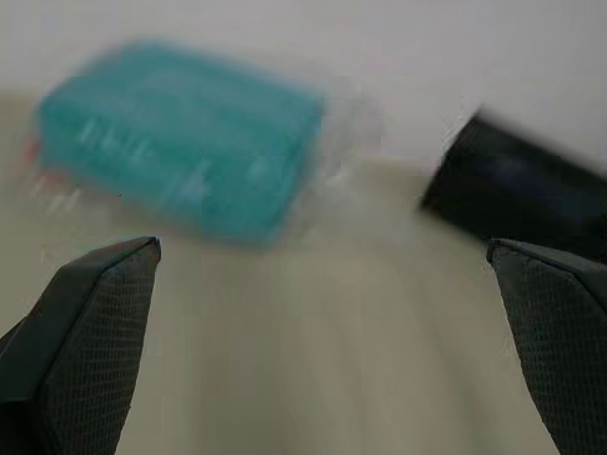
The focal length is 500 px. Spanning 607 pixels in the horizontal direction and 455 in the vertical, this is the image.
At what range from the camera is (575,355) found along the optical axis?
2.96 inches

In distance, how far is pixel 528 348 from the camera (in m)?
0.090

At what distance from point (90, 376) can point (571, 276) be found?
73 millimetres

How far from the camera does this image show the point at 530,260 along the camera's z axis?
8.9 cm

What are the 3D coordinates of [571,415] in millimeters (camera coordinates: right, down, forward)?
(40, 28, 76)

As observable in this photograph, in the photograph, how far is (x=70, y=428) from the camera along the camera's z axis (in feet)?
0.204

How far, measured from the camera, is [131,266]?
0.086 metres

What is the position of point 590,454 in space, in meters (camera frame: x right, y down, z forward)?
(0.041, 0.032, 0.072)

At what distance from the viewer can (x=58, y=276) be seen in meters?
0.074

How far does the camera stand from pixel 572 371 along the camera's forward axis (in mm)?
76

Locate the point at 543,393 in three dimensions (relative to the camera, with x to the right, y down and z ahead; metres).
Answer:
(0.040, 0.028, 0.084)

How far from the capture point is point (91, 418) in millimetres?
68

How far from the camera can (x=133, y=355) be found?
87mm
